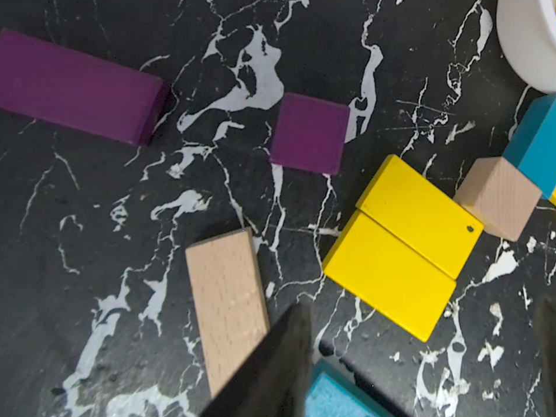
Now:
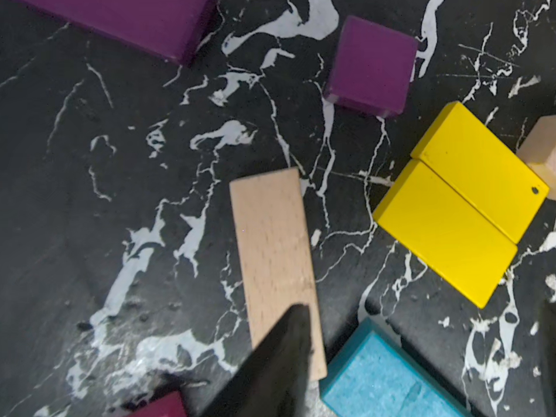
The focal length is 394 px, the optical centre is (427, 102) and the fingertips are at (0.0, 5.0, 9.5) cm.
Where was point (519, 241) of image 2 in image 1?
[458, 277]
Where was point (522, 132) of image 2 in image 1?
[460, 174]
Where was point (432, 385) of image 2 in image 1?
out of view
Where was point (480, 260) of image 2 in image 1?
[421, 298]
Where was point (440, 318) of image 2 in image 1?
[391, 354]
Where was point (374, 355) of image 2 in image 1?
[325, 394]
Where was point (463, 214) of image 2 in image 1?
[403, 257]
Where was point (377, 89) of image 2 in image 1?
[312, 156]
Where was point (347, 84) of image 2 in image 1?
[285, 154]
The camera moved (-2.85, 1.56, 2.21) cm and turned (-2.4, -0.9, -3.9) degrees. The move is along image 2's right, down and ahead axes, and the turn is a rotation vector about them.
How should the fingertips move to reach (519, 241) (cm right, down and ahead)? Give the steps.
Same point in image 1: (458, 277)
Lens distortion: small
With the camera's turn undone = (458, 277) rotated by (2.4, 0.9, 3.9) degrees = (452, 260)
Shift in x = 452 - 519 = -67 px
Pixels from centre = 452 - 427 = 25 px
Depth = (focal length * move right - pixels from centre * move ahead) / shift = (394 * (-2.85) - 25 * 2.21) / (-67) = (-1122.9 - 55.25) / (-67) = -1178.15 / (-67) = 17.6 cm
Right of the camera ~ 4.1 cm
Down from the camera ~ 5.8 cm
Offset = (right, down, depth) - fingertips = (4.1, 5.8, 17.6) - (0.0, 5.0, 9.5) = (4.1, 0.8, 8.1) cm
Between the fingers? no
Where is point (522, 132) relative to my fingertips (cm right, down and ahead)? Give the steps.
Same point in image 1: (460, 174)
Lens distortion: small
With the camera's turn undone = (460, 174) rotated by (2.4, 0.9, 3.9) degrees = (462, 159)
Shift in x = 462 - 522 = -60 px
Pixels from centre = 462 - 427 = 35 px
Depth = (focal length * move right - pixels from centre * move ahead) / shift = (394 * (-2.85) - 35 * 2.21) / (-60) = (-1122.9 - 77.35) / (-60) = -1200.25 / (-60) = 20.0 cm
Right of the camera = (x - centre x) * depth / focal length = (522 - 427) * 20.0 / 394 = 4.8 cm
Down from the camera = (y - centre y) * depth / focal length = (132 - 102) * 20.0 / 394 = 1.5 cm
Offset = (right, down, depth) - fingertips = (4.8, 1.5, 20.0) - (0.0, 5.0, 9.5) = (4.8, -3.5, 10.5) cm
Between the fingers? no
